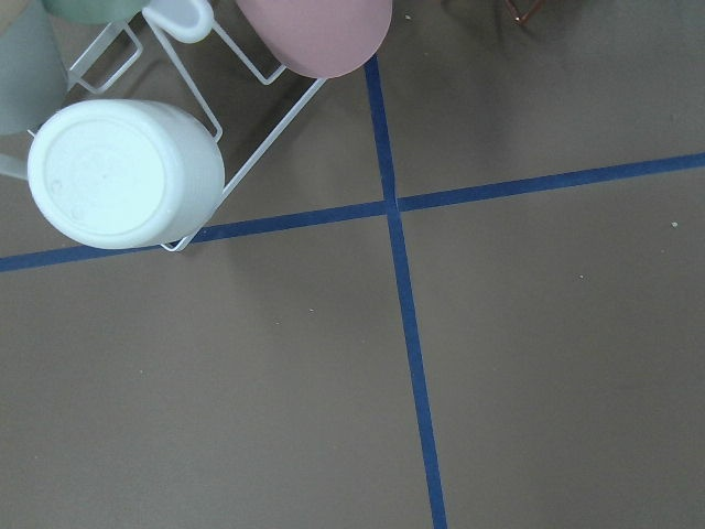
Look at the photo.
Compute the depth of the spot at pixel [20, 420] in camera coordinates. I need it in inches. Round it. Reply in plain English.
The spot at pixel [20, 420] sits 14in from the camera.

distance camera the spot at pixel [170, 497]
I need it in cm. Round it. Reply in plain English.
Along the camera's viewing axis, the spot at pixel [170, 497] is 37cm out.

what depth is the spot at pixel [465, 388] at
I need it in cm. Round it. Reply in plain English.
The camera is separated from the spot at pixel [465, 388] by 37cm.

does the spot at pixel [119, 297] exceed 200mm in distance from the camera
Yes

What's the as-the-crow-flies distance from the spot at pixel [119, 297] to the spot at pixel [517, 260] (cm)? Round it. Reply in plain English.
The straight-line distance between the spot at pixel [119, 297] and the spot at pixel [517, 260] is 28cm.

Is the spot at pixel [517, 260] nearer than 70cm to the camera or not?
Yes

